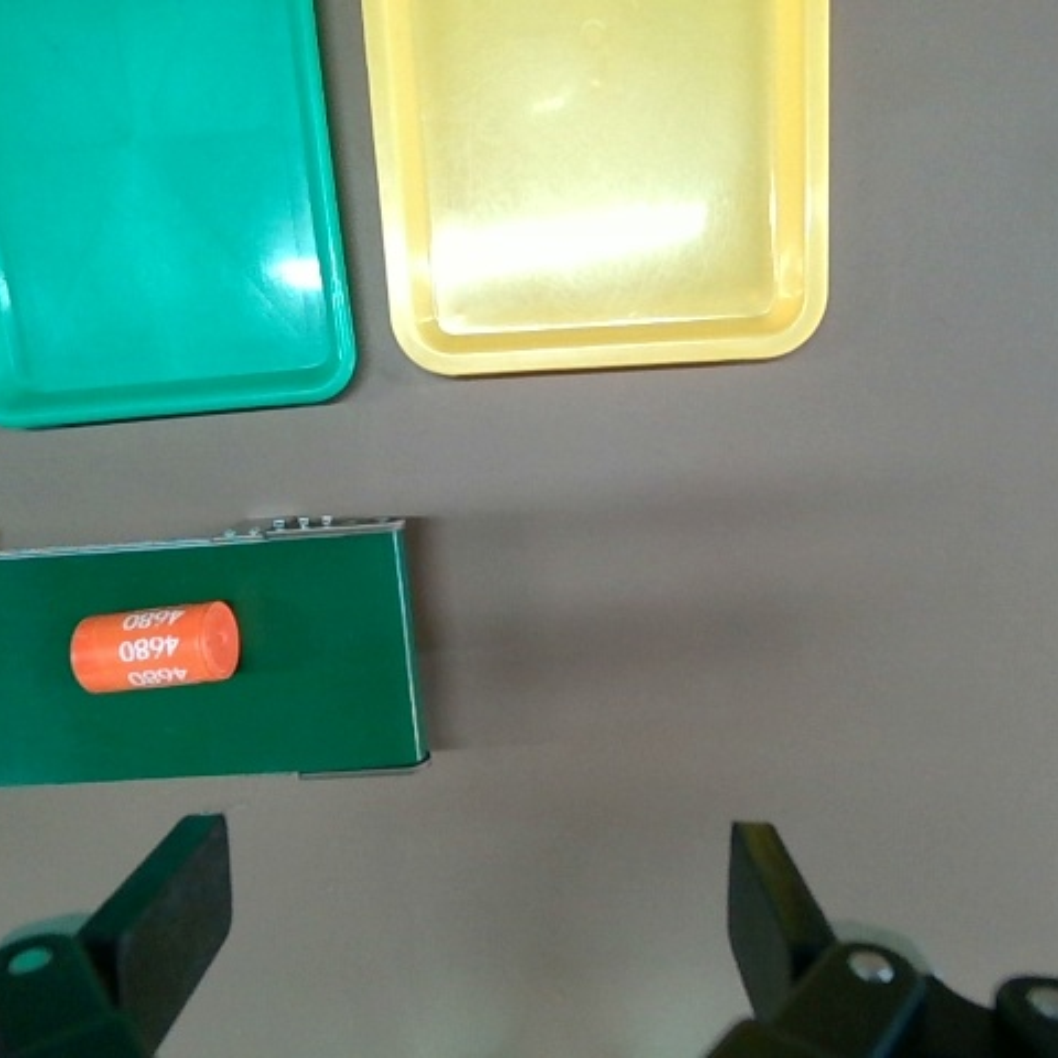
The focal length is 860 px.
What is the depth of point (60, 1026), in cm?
9.4
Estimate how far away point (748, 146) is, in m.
0.520
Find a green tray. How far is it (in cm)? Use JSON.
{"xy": [124, 159], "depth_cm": 53.2}
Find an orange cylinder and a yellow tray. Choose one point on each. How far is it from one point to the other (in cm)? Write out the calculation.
Orange cylinder: at (181, 644), depth: about 49.1 cm
Yellow tray: at (605, 166), depth: about 52.5 cm
Gap across the image: about 38.2 cm
Depth gap = 52.5 - 49.1 = 3.4 cm
Straight-line distance = sqrt(gap across the image^2 + depth gap^2) = sqrt(38.2^2 + 3.4^2) = 38.4 cm
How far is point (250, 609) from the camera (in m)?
0.517
